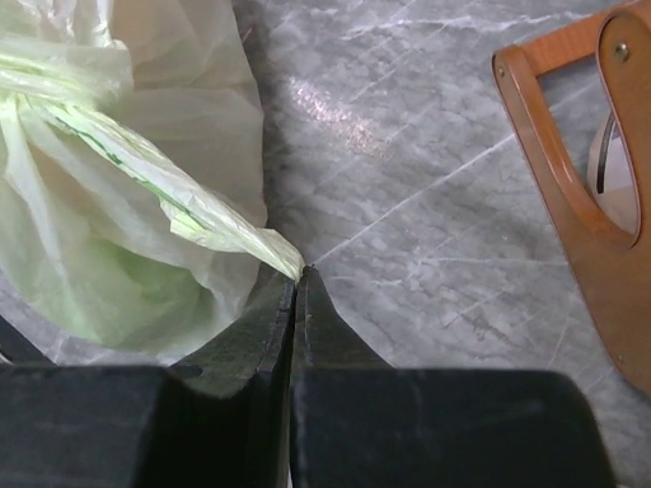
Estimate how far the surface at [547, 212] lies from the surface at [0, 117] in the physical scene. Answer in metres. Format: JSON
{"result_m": 0.273}

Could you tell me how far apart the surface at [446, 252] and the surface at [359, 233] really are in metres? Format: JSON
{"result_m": 0.055}

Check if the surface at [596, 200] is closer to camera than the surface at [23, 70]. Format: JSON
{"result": false}

